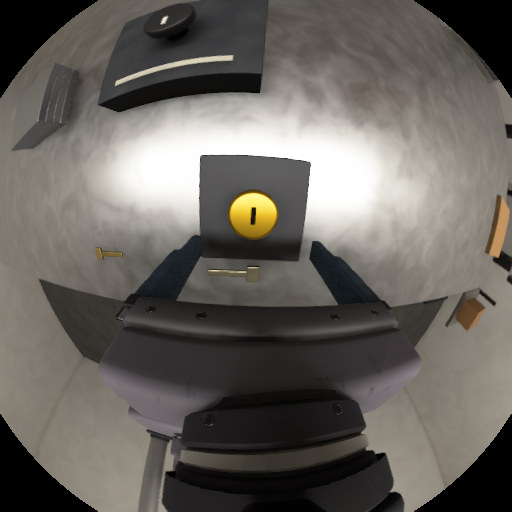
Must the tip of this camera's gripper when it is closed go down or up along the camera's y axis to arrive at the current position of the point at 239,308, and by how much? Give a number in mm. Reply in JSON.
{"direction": "down", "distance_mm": 33}

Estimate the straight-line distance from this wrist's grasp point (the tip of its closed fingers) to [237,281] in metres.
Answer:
0.075

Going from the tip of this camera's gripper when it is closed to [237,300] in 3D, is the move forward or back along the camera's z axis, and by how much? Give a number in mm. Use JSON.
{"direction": "forward", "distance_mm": 65}

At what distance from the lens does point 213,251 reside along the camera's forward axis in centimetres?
22.8

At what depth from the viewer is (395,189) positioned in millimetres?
204

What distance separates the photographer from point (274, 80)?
0.147 meters

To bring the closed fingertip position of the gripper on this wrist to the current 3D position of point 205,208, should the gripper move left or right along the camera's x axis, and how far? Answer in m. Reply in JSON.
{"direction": "left", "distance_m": 0.061}

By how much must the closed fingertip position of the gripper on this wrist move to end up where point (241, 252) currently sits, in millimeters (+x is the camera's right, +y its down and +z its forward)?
(-20, 6, 21)

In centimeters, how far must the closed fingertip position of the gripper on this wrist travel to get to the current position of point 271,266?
5.3

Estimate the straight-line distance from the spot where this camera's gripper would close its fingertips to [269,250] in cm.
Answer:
2.7

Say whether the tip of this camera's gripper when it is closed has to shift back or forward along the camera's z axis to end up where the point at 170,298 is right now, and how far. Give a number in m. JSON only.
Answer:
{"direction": "back", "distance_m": 0.091}

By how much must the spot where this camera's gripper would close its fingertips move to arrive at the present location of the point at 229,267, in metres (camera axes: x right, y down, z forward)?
(-0.038, 0.026, 0.041)

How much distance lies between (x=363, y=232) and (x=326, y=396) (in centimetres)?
25.0

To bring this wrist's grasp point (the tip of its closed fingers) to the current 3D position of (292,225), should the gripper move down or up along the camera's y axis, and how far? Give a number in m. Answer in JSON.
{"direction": "up", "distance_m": 0.027}

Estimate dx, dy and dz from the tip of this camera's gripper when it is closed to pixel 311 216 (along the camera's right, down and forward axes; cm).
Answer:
(7.0, -4.1, 1.4)

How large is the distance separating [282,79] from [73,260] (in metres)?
0.475

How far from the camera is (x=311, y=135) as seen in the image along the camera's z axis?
17.9 cm

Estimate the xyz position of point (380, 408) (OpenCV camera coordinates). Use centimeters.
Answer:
(197.5, 242.0, 163.9)

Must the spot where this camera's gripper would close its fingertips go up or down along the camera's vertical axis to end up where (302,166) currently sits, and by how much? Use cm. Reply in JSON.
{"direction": "up", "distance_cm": 9.3}

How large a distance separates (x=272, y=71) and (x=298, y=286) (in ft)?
1.003
